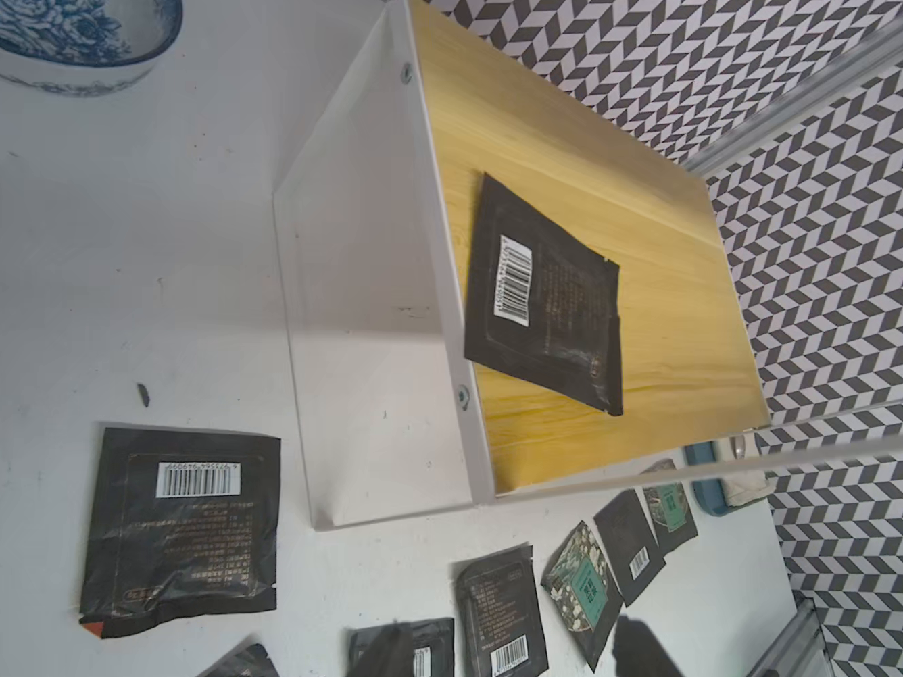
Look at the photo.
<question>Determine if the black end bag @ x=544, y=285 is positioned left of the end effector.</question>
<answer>Nope.</answer>
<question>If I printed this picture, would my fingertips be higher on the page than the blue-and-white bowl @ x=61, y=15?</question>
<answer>Nope.</answer>
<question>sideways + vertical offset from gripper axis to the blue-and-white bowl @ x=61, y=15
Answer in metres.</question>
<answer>You'd move 0.25 m left and 0.14 m up.</answer>
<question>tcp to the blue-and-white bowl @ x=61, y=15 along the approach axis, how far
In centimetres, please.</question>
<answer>That'd be 26 cm.</answer>
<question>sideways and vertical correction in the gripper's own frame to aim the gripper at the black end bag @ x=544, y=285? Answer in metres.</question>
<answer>It's 0.03 m right and 0.03 m up.</answer>
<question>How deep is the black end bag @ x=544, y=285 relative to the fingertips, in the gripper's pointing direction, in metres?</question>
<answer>0.14 m ahead.</answer>
